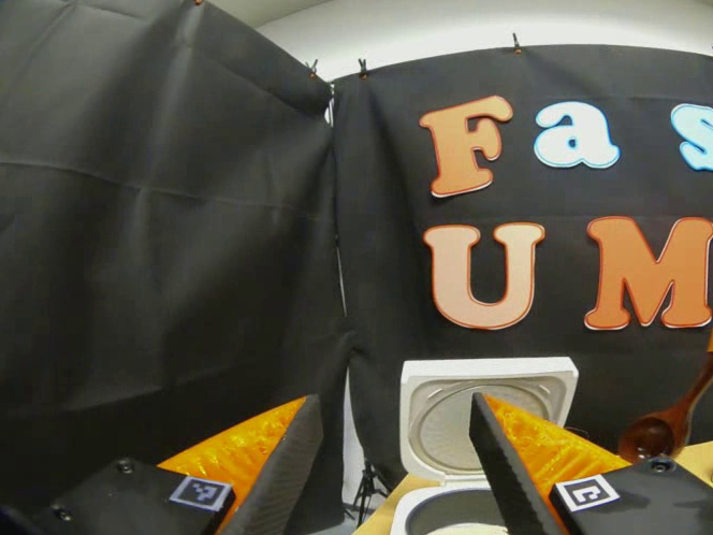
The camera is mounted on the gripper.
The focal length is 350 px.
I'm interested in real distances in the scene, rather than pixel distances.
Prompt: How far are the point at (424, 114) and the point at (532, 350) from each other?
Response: roughly 80.8cm

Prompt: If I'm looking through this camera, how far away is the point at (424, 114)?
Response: roughly 91.4cm

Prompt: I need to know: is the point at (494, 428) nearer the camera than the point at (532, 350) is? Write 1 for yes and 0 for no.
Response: 1

